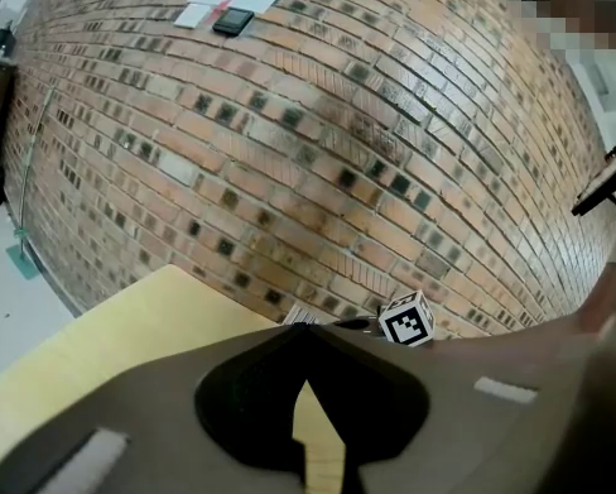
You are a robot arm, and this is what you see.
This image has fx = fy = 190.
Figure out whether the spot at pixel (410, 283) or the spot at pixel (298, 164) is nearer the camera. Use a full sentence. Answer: Measured from the camera, the closer of the spot at pixel (298, 164) and the spot at pixel (410, 283) is the spot at pixel (298, 164).
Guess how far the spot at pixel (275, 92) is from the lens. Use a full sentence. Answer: In this image, the depth of the spot at pixel (275, 92) is roughly 36.1 centimetres.
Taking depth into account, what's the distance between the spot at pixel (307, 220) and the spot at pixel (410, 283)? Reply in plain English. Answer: Straight-line distance, the spot at pixel (307, 220) to the spot at pixel (410, 283): 34.4 centimetres.
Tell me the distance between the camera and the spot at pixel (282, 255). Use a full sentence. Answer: The z-distance from the camera to the spot at pixel (282, 255) is 48.0 centimetres.
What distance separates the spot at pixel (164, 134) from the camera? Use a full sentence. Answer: The camera sees the spot at pixel (164, 134) at a depth of 38.2 centimetres.
